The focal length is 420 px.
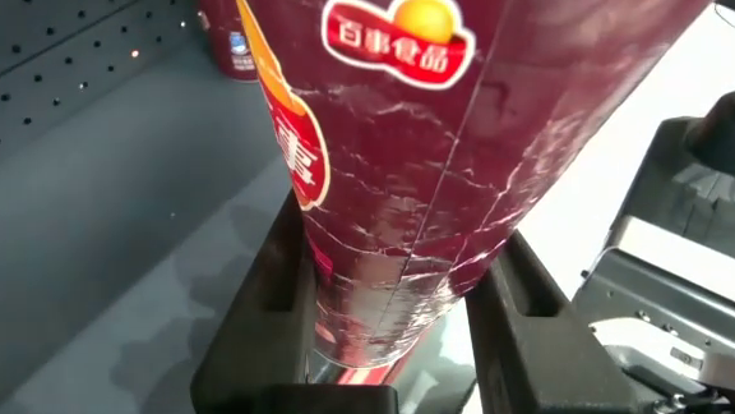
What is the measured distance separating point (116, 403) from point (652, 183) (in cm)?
58.9

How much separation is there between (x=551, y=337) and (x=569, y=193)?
0.50m

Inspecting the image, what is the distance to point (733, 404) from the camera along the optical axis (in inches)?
15.67

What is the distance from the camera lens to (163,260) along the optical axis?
28.4 centimetres

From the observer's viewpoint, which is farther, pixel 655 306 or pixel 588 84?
pixel 655 306

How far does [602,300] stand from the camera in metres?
0.47

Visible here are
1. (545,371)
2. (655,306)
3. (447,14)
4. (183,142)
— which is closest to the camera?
(447,14)

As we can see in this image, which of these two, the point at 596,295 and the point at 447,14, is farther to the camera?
the point at 596,295

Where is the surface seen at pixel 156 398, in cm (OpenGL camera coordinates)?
(-12.4, -11.2, -24.2)

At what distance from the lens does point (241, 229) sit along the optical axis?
303mm

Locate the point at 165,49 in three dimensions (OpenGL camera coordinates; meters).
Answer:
(-0.183, 0.142, -0.373)

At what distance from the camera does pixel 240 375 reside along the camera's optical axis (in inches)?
2.56

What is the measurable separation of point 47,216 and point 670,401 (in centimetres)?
57.0

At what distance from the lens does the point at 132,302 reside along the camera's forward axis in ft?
0.88

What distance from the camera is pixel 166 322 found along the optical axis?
26.3 centimetres

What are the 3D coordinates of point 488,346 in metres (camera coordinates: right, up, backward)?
(0.023, -0.027, -0.084)

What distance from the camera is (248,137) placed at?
1.130ft

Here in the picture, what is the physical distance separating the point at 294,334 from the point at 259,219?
0.808 ft

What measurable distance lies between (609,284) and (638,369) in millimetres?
91

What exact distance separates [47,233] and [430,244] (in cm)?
31.7

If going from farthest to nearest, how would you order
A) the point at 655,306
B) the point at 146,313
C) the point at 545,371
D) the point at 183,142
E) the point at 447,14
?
the point at 655,306
the point at 183,142
the point at 146,313
the point at 545,371
the point at 447,14

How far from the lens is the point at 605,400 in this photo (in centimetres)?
6.3
